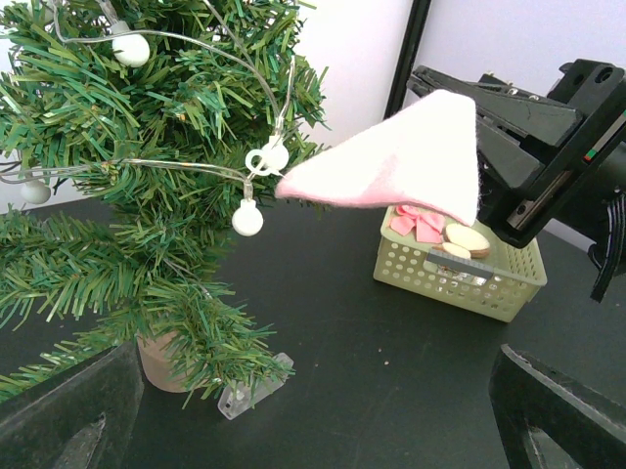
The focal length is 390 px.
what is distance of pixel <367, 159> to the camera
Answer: 17.7 centimeters.
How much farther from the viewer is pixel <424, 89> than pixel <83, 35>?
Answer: 2.9 centimeters.
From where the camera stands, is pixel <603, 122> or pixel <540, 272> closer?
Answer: Pixel <603, 122>.
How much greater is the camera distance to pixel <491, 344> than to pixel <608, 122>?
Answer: 29.3 centimeters.
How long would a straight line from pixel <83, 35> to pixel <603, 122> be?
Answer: 24.5 centimeters.
